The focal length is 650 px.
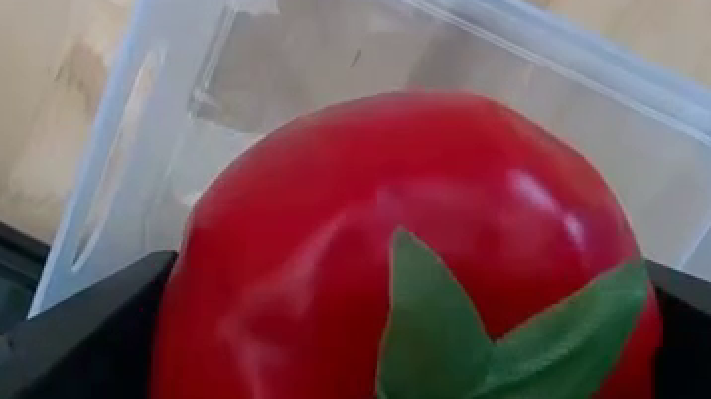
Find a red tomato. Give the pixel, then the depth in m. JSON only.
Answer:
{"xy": [404, 306], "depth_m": 0.066}

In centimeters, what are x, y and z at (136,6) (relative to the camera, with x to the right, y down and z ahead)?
(-6.6, -5.8, 18.7)

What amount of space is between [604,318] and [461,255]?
16 millimetres

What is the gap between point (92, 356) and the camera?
2.98 inches

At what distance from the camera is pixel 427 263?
0.067 meters

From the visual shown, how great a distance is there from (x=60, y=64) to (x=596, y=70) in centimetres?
16.7

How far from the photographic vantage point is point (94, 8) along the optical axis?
0.186m

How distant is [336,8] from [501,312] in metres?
0.139

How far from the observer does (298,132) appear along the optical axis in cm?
8.8

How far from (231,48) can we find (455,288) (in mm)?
146

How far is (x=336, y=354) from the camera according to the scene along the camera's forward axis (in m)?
0.072

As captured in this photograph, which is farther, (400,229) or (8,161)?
(8,161)

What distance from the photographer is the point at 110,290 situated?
0.086m

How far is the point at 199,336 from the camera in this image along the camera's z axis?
0.077m

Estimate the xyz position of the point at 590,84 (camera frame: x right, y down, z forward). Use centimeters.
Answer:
(7.4, -3.7, 20.6)

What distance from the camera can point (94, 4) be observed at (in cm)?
18.6

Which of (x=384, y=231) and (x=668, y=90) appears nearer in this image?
(x=384, y=231)
